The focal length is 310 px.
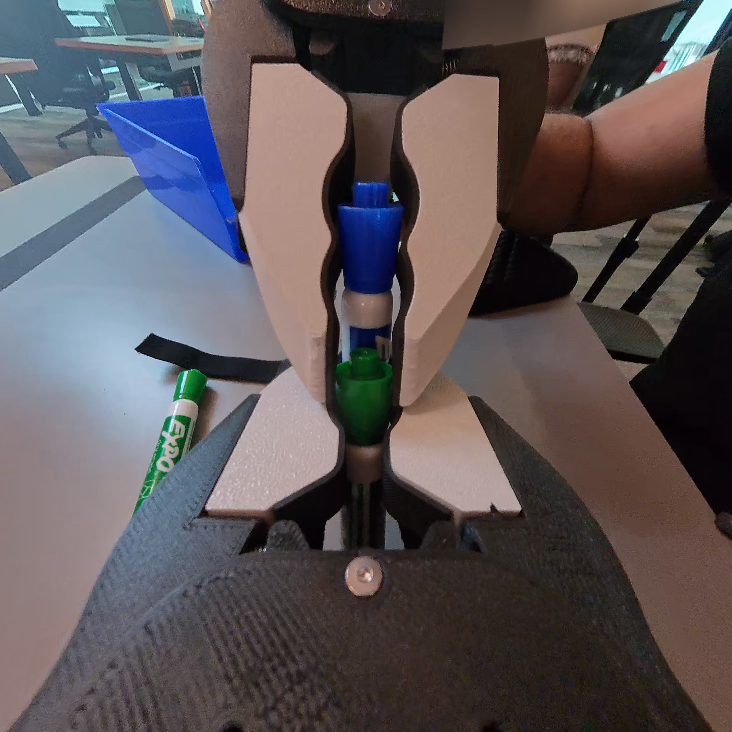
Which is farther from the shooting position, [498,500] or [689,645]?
[689,645]

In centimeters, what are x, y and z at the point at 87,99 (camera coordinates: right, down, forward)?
(-239.6, -229.8, 264.6)

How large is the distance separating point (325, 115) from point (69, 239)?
0.445 m

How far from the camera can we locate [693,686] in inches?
5.19

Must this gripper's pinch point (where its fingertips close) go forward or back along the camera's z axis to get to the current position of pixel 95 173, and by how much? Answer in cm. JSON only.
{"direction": "forward", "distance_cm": 36.5}

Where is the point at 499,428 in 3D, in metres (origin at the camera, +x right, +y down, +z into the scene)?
(0.037, 0.017, 0.084)

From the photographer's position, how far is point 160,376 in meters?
0.232

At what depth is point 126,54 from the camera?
224.3 cm

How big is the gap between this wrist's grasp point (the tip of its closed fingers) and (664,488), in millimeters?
208

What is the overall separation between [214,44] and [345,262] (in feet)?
0.220

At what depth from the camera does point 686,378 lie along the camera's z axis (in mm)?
220

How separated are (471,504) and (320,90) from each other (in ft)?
0.363

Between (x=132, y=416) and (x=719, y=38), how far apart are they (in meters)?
0.896

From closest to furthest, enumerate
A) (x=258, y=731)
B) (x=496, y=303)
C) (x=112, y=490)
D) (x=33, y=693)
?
1. (x=258, y=731)
2. (x=33, y=693)
3. (x=112, y=490)
4. (x=496, y=303)

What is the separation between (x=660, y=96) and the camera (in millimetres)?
233

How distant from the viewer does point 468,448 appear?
0.255ft

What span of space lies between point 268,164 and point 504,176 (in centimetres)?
6.3

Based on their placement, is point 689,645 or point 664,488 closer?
point 689,645

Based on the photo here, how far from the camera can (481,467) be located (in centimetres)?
7.3

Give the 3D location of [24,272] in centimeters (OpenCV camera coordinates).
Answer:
(-34.9, -9.5, 31.3)

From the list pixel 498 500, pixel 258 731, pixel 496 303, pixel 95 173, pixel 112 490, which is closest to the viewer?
pixel 258 731

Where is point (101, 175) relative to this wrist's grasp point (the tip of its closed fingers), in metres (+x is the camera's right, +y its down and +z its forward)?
(-0.432, -0.302, 0.358)

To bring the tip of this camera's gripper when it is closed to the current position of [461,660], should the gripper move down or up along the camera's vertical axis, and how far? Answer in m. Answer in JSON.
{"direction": "down", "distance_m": 0.048}

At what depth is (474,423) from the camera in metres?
0.085

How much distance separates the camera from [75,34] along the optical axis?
7.649 ft

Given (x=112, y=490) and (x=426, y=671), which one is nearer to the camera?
(x=426, y=671)

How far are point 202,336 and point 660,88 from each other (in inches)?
16.17
